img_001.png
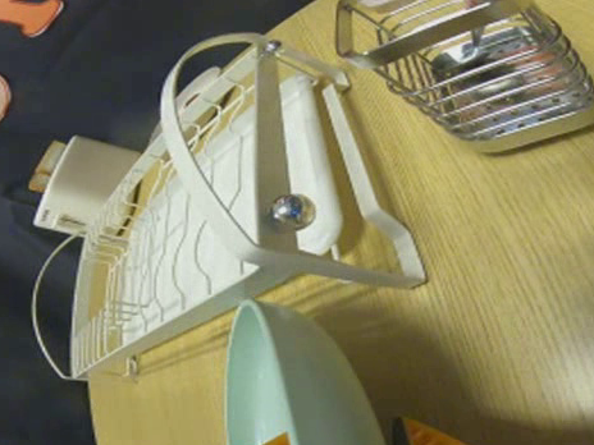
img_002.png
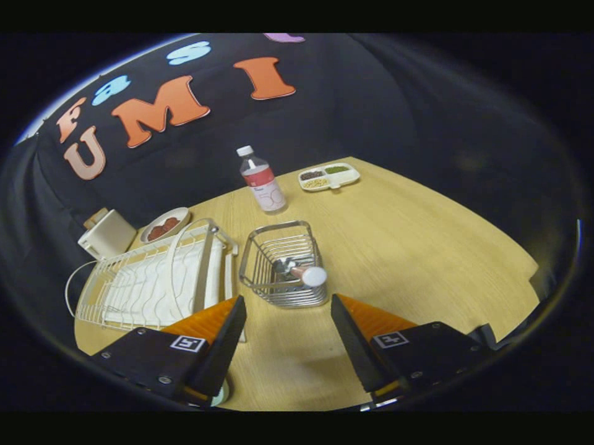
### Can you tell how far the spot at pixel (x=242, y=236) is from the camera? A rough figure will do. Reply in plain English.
Looking through the camera, the spot at pixel (x=242, y=236) is about 43cm away.

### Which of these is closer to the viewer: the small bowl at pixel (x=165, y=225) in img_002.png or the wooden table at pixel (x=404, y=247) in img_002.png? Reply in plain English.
The small bowl at pixel (x=165, y=225) in img_002.png and the wooden table at pixel (x=404, y=247) in img_002.png differ in depth, and the closer of them is the wooden table.

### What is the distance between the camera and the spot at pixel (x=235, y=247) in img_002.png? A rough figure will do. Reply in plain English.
The camera is separated from the spot at pixel (x=235, y=247) in img_002.png by 38cm.

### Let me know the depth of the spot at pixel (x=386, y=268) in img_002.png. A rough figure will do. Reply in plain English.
In camera coordinates, the spot at pixel (x=386, y=268) in img_002.png has a depth of 27cm.

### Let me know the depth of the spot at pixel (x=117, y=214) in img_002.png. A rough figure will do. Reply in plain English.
Measured from the camera, the spot at pixel (x=117, y=214) in img_002.png is 52cm away.

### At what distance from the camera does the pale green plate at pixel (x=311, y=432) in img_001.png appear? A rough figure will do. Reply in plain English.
Seen from the camera, the pale green plate at pixel (x=311, y=432) in img_001.png lies at a depth of 9cm.

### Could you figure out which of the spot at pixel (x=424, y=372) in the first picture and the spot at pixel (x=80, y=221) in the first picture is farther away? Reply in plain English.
Between the spot at pixel (x=80, y=221) in the first picture and the spot at pixel (x=424, y=372) in the first picture, the one that lies farther from the camera is the spot at pixel (x=80, y=221) in the first picture.

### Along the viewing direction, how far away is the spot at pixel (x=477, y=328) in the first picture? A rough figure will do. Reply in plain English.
The spot at pixel (x=477, y=328) in the first picture lies at roughly 21cm from the camera.

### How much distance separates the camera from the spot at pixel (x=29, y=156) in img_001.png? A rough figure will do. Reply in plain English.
Seen from the camera, the spot at pixel (x=29, y=156) in img_001.png lies at a depth of 81cm.

